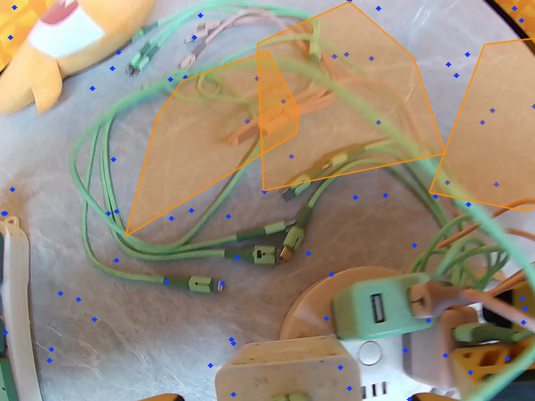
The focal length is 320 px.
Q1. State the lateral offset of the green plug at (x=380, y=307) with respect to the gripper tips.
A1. Right 4.6 cm.

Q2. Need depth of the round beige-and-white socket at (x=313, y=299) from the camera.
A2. 18.9 cm.

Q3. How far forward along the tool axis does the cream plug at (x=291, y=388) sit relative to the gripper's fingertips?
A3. 1.2 cm.

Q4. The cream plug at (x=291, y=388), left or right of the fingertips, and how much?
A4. Right 0.7 cm.

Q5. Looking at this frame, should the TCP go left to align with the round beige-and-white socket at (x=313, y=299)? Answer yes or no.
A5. No.

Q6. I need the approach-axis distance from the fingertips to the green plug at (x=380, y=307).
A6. 4.1 cm.

